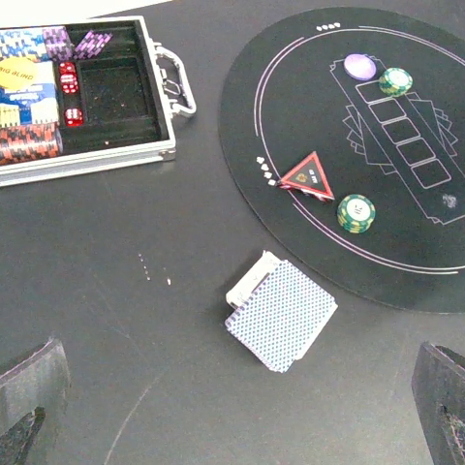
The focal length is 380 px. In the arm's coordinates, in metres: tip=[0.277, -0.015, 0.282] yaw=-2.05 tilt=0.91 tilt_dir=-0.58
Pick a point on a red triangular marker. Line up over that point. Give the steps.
Red triangular marker: pixel (307, 178)
Spot straight below the gripper: (203, 407)
Offset right in the image: about 0.108 m
Offset up in the image: about 0.244 m
Image right, in the arm's axes = (cos(yaw), sin(yaw)) = (cos(-2.05), sin(-2.05)) = (-0.461, -0.887)
Image up, in the arm's axes = (-sin(yaw), cos(yaw)) = (0.887, -0.461)
Move = offset right * image right + offset up * image up = 0.108 * (-0.461, -0.887) + 0.244 * (0.887, -0.461) = (0.167, -0.208) m
Target = tip + move = (0.277, -0.015) + (0.167, -0.208) = (0.444, -0.223) m
Length of the move = sqrt(0.167^2 + (-0.208)^2) = 0.267 m
Lined up before the move (within 0.02 m)? 0.267 >= 0.02, so no
